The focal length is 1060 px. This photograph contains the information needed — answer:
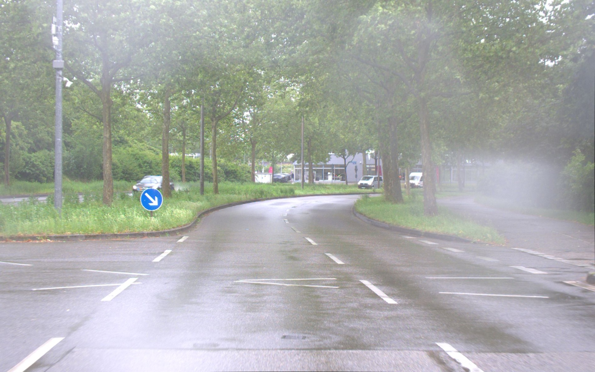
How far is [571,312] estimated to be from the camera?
1232 centimetres

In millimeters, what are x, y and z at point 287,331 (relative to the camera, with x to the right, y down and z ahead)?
(-74, 1431, 10248)

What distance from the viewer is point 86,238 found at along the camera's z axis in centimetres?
2492

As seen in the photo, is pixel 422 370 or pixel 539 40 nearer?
pixel 422 370

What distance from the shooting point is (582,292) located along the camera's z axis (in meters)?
14.9

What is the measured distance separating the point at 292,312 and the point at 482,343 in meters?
2.59

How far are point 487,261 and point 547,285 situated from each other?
5.06 metres

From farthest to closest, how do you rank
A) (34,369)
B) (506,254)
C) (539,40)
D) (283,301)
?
(539,40), (506,254), (283,301), (34,369)

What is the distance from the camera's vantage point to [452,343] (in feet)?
32.4

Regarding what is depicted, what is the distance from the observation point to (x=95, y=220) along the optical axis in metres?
26.3

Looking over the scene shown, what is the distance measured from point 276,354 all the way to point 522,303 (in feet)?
16.9

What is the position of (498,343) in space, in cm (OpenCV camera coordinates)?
(187, 148, 980)

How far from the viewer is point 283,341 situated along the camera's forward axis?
31.8 feet

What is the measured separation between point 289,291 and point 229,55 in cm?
2823

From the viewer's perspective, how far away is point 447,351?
9.31 meters

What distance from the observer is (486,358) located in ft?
29.7

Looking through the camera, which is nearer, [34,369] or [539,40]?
[34,369]

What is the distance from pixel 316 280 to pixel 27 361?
7442mm

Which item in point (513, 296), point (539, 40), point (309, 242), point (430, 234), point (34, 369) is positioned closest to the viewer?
point (34, 369)

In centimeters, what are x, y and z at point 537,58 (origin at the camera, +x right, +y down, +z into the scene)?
(776, -395, 3402)

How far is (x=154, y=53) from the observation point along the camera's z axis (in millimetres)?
36529

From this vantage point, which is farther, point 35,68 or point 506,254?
point 35,68

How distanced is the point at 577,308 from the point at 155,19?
85.7ft
